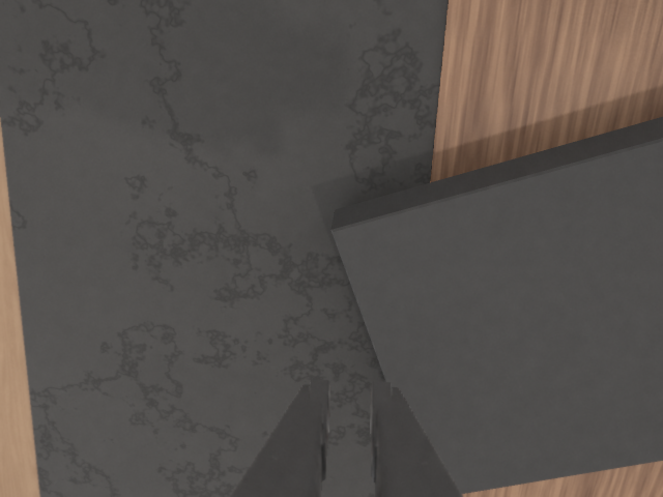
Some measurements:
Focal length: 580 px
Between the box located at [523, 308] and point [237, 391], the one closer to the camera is the box located at [523, 308].
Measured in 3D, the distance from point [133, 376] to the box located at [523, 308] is 18 cm.
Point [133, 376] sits 27 cm from the camera.
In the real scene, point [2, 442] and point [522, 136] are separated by 166 cm, point to point.
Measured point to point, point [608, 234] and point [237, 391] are 17 cm apart.
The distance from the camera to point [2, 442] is 148 cm.
